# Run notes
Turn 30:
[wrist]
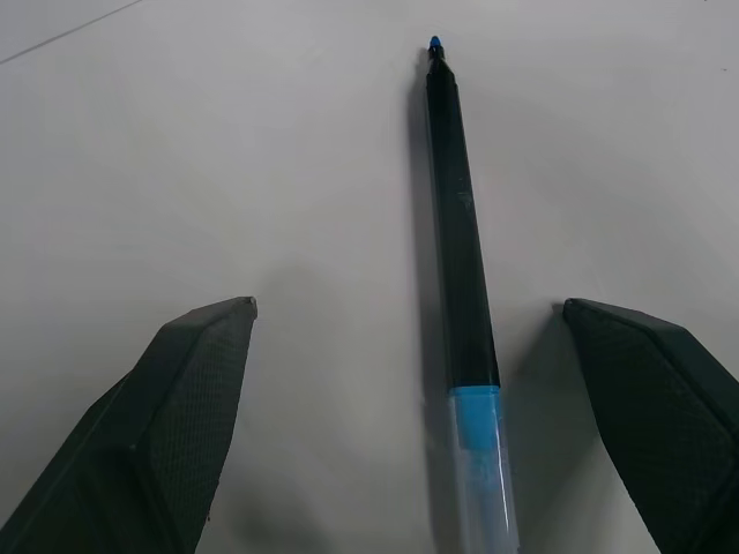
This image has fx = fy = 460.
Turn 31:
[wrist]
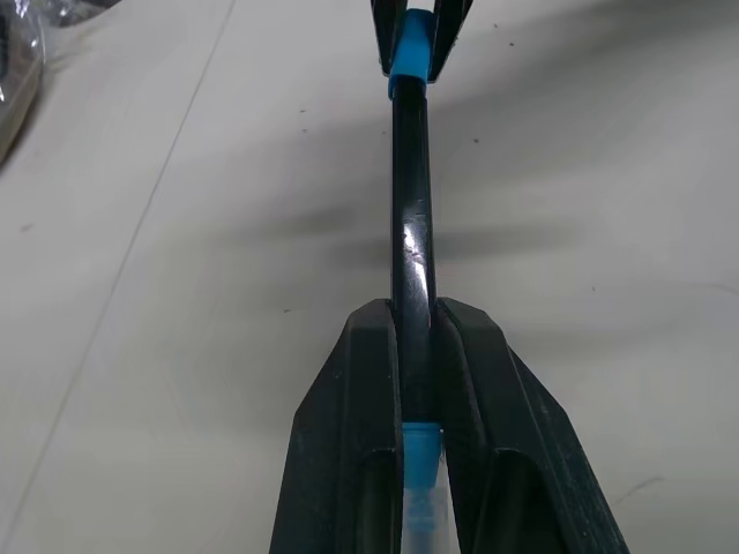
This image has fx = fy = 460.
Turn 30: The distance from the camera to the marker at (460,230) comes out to 10 cm.
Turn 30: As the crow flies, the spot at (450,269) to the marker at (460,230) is 1 cm.
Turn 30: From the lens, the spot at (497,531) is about 8 cm away.
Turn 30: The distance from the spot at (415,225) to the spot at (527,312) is 3 cm.
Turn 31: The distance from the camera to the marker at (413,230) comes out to 10 cm.
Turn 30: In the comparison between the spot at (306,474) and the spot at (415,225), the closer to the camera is the spot at (306,474).
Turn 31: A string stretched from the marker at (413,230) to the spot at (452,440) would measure 5 cm.
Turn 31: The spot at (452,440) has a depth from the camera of 7 cm.
